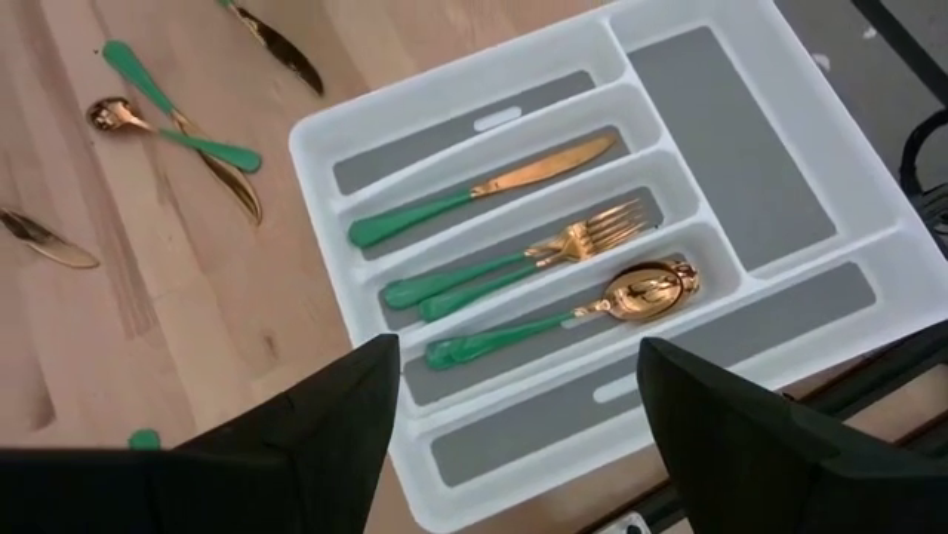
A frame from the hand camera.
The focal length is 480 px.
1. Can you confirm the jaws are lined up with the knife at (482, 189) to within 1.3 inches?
yes
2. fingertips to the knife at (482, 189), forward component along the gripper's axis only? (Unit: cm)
28.7
